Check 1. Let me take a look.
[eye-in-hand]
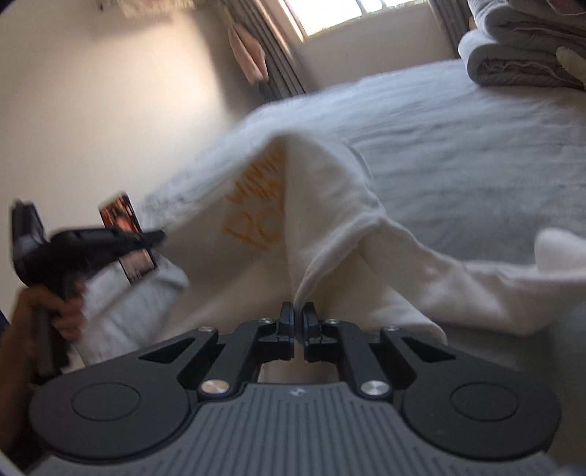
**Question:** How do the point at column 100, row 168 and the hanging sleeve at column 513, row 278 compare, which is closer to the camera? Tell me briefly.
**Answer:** The hanging sleeve at column 513, row 278 sits closer.

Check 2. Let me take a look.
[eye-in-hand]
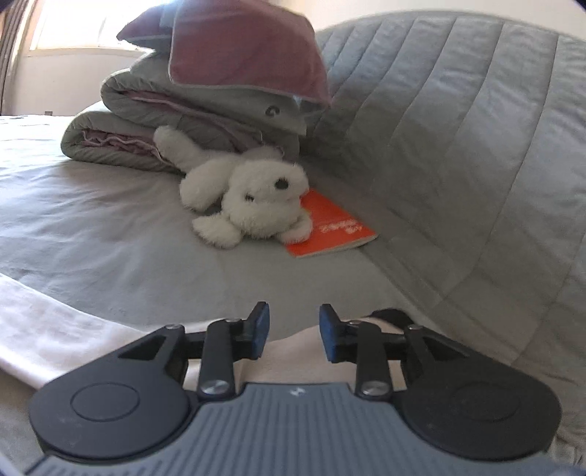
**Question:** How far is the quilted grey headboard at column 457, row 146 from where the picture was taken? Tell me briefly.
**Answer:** Maybe 0.39 metres.

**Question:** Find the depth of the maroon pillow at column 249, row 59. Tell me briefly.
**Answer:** About 0.39 metres from the camera.

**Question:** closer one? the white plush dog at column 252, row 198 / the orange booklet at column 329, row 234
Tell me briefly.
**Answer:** It looks like the white plush dog is nearer.

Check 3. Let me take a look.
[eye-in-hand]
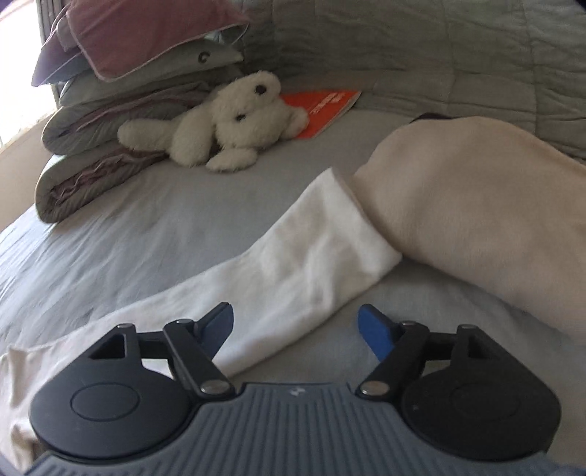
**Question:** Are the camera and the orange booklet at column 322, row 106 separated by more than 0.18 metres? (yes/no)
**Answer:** yes

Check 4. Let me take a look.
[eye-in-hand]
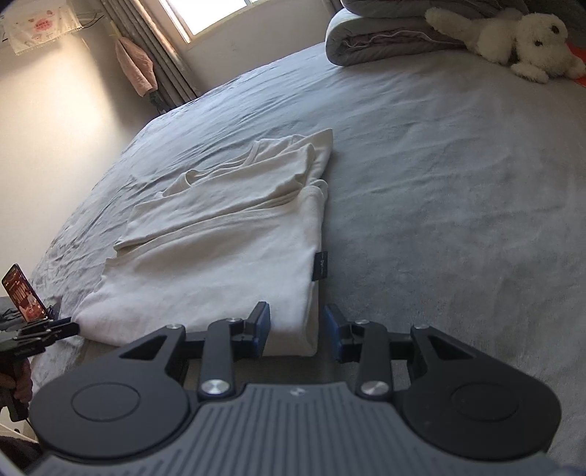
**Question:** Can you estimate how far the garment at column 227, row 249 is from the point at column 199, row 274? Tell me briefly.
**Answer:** About 0.04 metres.

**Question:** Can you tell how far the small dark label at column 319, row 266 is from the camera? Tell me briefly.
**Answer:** It's roughly 0.19 metres from the lens.

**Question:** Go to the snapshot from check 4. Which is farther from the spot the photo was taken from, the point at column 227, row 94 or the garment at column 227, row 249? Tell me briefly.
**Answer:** The point at column 227, row 94, it's more distant.

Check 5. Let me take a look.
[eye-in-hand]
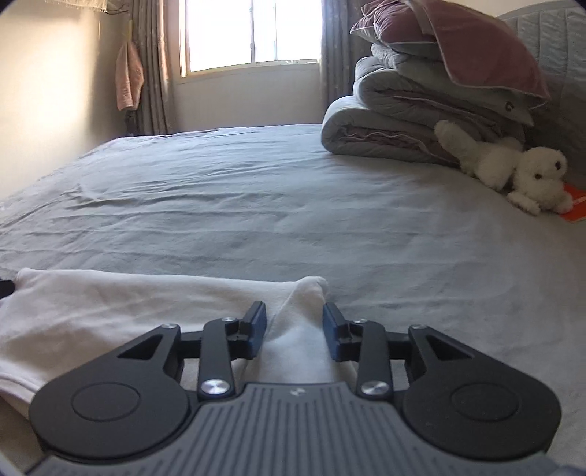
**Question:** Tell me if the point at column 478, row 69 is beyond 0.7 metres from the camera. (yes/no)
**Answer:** no

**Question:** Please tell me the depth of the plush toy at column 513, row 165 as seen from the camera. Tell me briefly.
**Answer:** About 0.38 metres from the camera.

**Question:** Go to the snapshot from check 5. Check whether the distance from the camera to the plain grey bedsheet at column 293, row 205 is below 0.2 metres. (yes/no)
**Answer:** no

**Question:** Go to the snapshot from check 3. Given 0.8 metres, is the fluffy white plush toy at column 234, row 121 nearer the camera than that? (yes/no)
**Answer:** yes

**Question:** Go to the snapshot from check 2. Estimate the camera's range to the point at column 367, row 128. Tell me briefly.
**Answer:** I'd estimate 0.56 metres.

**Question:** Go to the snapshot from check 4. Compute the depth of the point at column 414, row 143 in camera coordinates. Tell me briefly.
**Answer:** Estimated at 0.26 metres.

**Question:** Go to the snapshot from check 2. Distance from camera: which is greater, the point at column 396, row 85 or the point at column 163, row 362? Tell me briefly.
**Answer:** Looks like the point at column 396, row 85.

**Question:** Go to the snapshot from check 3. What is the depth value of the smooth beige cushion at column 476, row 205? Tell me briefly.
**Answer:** It's 0.13 metres away.

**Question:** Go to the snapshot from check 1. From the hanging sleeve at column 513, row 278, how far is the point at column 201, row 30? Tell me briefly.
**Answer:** About 2.97 metres.

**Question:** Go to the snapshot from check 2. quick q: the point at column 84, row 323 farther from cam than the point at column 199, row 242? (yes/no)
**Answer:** no

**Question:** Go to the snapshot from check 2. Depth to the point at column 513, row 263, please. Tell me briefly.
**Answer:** Somewhere near 0.30 metres.

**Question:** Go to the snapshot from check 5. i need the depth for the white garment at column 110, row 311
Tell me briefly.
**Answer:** Around 0.14 metres.

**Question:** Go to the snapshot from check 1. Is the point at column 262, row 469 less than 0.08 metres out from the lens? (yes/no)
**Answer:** yes

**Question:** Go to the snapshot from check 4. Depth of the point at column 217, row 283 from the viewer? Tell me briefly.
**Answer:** That's 0.21 metres.

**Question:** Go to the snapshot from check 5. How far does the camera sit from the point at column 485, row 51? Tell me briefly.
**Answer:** Its depth is about 0.34 metres.

